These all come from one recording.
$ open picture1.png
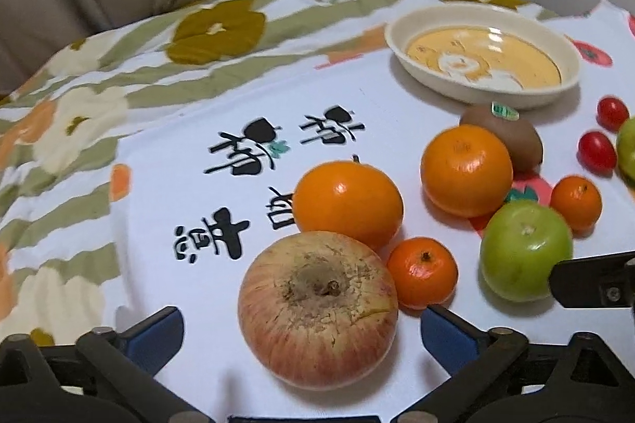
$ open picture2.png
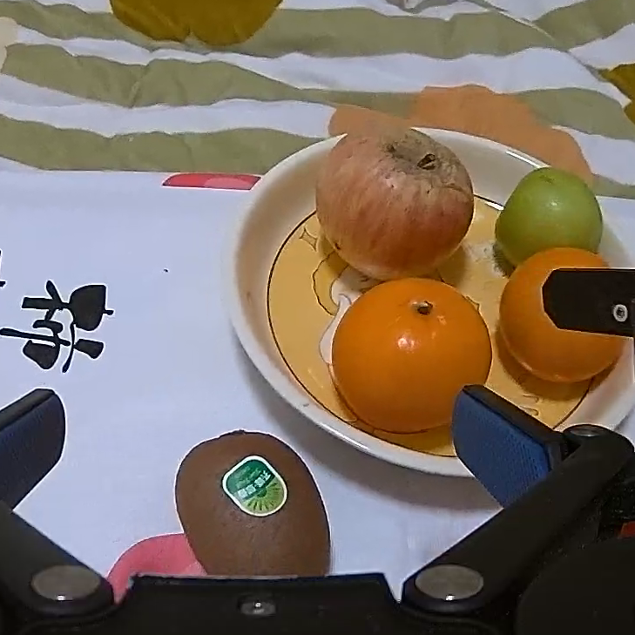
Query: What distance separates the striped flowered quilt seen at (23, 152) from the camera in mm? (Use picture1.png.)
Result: 729 mm
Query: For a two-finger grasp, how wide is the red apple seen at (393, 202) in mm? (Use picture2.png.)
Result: 71 mm
